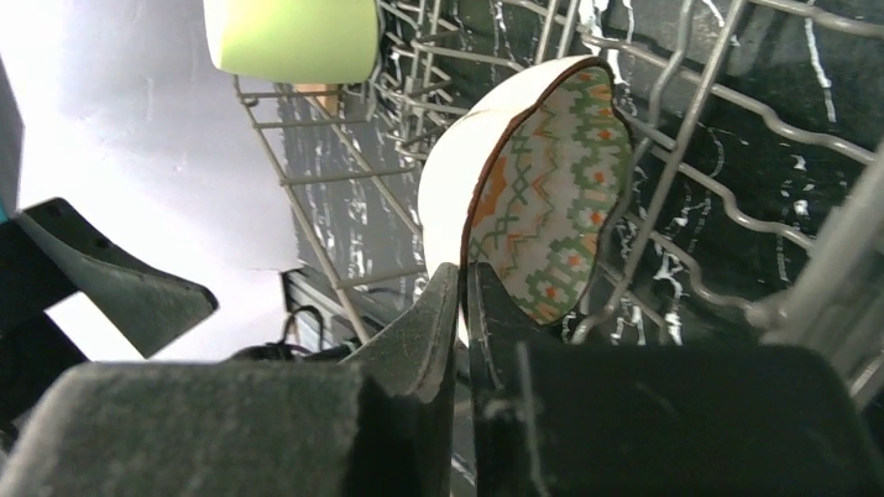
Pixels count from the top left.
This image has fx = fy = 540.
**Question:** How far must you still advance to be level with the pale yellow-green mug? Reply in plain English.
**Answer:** About 23.4 cm along the axis.

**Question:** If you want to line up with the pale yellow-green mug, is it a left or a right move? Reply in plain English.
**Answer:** Confirmed: left.

